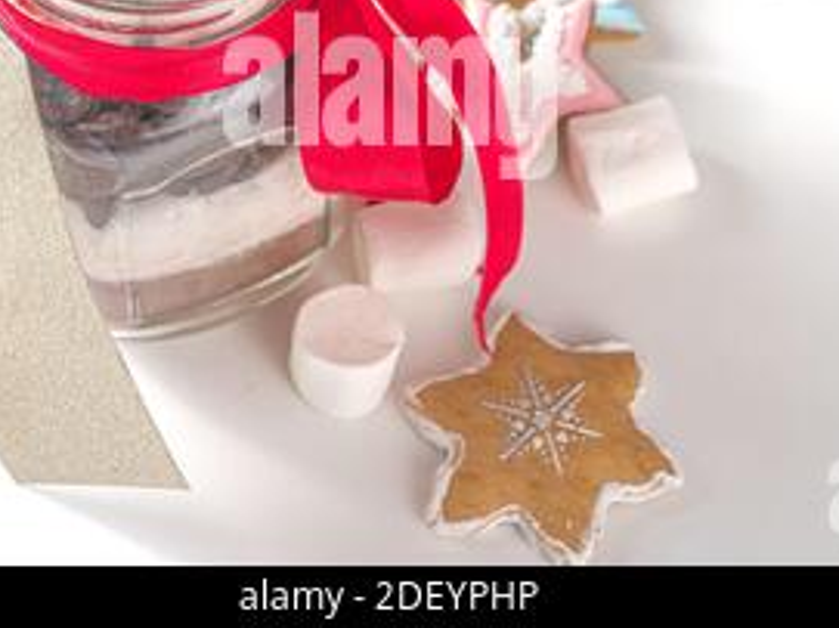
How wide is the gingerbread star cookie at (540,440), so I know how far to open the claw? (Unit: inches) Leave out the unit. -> 2.6
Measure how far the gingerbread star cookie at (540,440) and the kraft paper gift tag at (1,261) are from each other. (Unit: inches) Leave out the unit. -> 5.7
